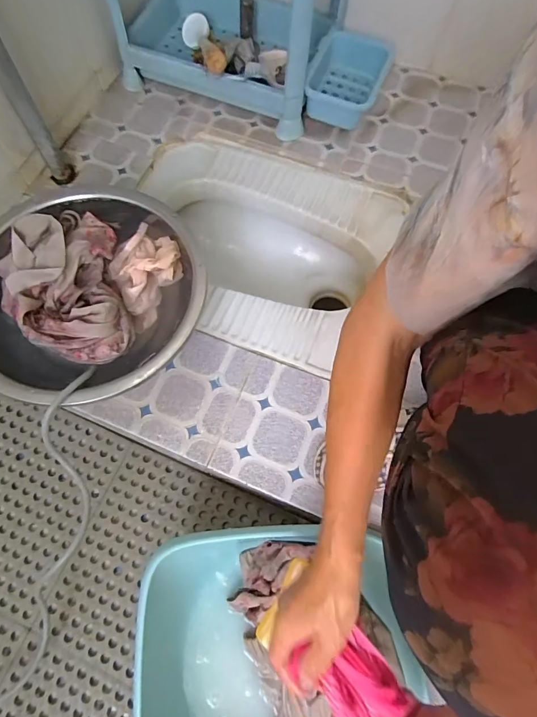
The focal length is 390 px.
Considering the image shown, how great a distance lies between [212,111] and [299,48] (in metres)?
0.218

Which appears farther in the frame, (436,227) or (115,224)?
(115,224)

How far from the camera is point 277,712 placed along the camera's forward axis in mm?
481

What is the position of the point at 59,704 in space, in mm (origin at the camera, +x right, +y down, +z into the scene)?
(-281, 465, 491)

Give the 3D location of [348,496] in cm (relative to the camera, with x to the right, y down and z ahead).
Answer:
(7.0, 12.3, 34.8)

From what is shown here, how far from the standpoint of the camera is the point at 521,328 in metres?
0.239

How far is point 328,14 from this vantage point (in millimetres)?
797

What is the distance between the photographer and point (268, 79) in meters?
0.777

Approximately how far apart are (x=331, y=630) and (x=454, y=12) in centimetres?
103.3

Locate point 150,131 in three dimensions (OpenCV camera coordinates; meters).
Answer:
(-0.230, -0.433, 0.770)

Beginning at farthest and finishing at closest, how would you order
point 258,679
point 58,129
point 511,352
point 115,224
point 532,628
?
point 58,129, point 115,224, point 258,679, point 511,352, point 532,628

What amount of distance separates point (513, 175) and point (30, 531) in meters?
0.701

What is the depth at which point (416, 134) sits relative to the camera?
764 mm

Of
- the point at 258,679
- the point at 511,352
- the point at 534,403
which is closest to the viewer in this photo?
the point at 534,403

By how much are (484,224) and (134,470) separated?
1.867ft

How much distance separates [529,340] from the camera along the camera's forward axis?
0.734ft

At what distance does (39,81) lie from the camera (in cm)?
67.8

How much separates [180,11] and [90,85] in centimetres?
27.0

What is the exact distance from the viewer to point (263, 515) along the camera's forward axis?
1.924 ft

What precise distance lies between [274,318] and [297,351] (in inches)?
2.64

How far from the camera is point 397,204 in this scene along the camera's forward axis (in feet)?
2.354

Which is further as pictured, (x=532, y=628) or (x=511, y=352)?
(x=511, y=352)

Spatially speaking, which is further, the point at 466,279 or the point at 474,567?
the point at 466,279
